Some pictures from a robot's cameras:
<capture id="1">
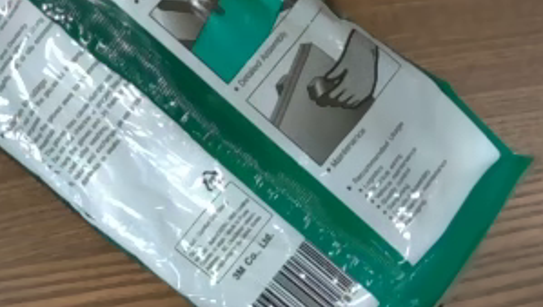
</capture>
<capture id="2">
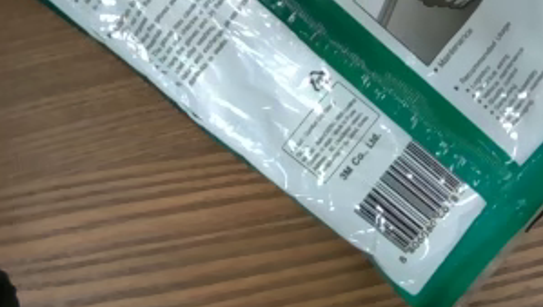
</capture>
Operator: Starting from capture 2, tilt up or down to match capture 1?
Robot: up
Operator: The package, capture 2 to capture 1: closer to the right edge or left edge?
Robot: left edge
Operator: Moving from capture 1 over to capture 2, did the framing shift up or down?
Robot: down
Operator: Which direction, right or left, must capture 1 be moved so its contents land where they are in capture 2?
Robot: right
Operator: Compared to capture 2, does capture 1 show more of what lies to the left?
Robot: no
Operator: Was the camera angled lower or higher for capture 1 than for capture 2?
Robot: higher
